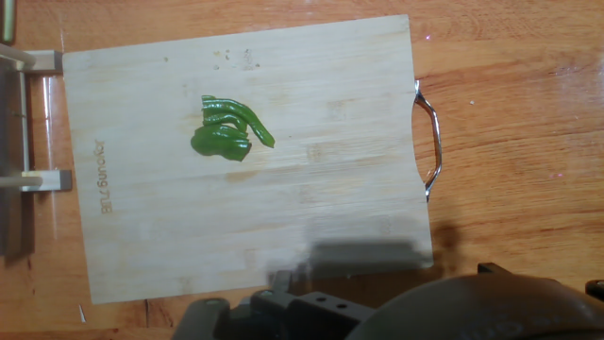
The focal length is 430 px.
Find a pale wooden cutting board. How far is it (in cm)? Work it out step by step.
Pixel: (210, 221)
Edges: (77, 179), (412, 141)
Size in pixels = sqrt((412 - 77)**2 + (179 - 141)**2) = 337 px
Real size ~ 32.3 cm
Depth = focal length * real size / size in pixels = 430 * 32.3 / 337 = 41.2 cm
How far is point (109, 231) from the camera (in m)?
0.414
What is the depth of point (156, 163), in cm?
41.0
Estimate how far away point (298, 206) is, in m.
0.412
